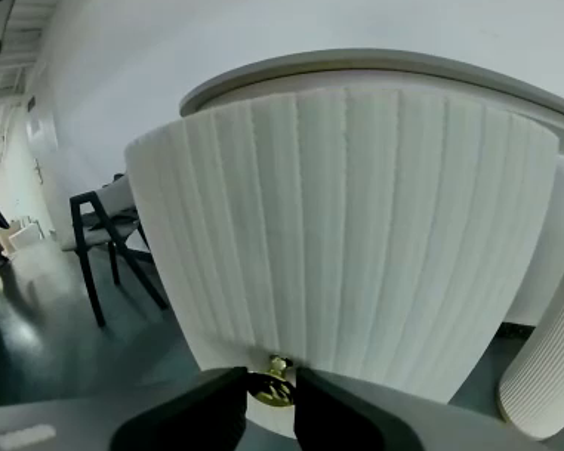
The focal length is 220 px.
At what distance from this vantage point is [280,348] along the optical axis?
0.10 m

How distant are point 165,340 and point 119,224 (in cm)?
54.7

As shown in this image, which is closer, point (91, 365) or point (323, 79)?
point (323, 79)

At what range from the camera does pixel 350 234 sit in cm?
8.7

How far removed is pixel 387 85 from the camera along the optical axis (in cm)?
16.1

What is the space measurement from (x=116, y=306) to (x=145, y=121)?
100.2 centimetres

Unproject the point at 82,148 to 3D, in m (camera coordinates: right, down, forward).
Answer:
(-1.579, -0.677, 1.401)

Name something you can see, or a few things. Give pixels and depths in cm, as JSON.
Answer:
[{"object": "small brass knob", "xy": [274, 388], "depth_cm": 8.7}]

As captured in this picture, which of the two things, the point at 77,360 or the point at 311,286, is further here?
the point at 77,360

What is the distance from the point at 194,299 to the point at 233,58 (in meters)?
0.96

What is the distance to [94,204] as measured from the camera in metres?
0.71

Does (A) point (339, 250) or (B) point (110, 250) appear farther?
(B) point (110, 250)

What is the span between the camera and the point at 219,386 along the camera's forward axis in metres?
0.07

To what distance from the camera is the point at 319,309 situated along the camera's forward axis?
9.5 cm

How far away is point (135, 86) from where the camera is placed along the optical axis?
989 millimetres

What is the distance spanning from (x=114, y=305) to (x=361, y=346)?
1338 millimetres

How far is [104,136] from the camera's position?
122.8 centimetres

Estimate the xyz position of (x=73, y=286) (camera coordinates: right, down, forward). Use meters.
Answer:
(-1.436, 0.367, 1.138)
